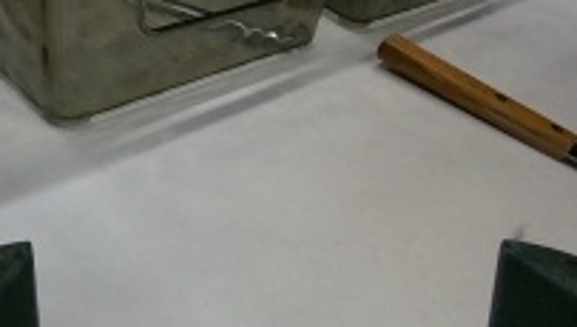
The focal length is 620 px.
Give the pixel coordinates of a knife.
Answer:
(524, 118)

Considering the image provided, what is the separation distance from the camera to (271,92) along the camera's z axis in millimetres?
279

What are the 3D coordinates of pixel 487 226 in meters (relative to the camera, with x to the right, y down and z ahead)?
(0.074, 0.024, 0.239)

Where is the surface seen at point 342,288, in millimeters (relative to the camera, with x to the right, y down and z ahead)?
(17, 40, 196)

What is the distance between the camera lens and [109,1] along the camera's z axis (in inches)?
8.18

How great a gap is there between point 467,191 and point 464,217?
0.056 ft

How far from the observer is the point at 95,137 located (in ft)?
0.739

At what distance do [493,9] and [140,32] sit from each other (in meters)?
0.262

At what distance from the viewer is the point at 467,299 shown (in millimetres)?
205

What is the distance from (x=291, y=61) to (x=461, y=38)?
0.117 meters

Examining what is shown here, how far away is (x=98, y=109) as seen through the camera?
23.1 cm

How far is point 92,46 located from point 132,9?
0.019 metres

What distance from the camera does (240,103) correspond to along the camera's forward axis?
265mm

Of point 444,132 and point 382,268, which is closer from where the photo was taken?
point 382,268

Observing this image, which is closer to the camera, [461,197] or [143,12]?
[143,12]

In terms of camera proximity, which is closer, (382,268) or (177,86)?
(382,268)

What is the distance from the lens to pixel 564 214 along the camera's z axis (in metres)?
0.256

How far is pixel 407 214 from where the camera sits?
0.233 meters
